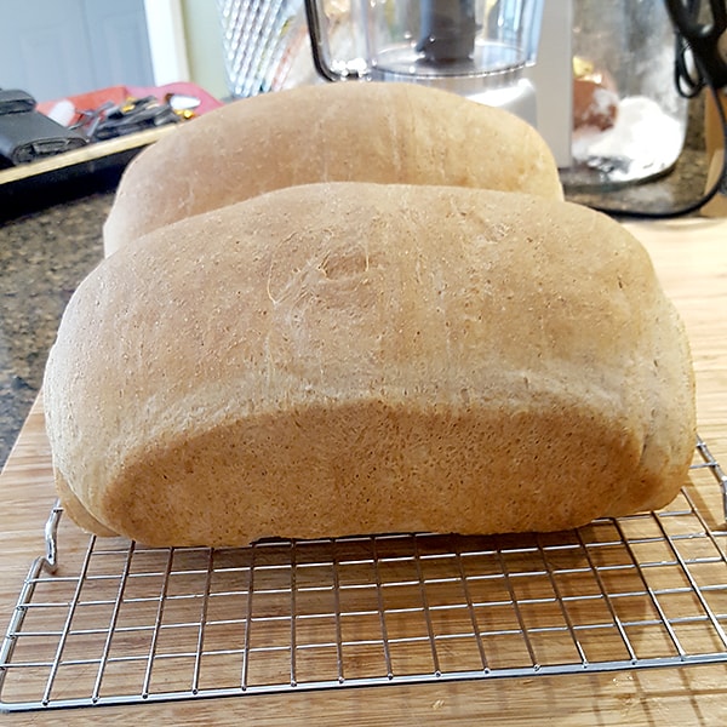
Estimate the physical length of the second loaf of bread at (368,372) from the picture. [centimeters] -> 21.9
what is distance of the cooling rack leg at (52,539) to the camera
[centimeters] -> 47.5
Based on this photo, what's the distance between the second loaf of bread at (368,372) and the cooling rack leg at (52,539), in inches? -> 5.5
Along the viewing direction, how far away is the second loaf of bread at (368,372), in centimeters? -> 42.5
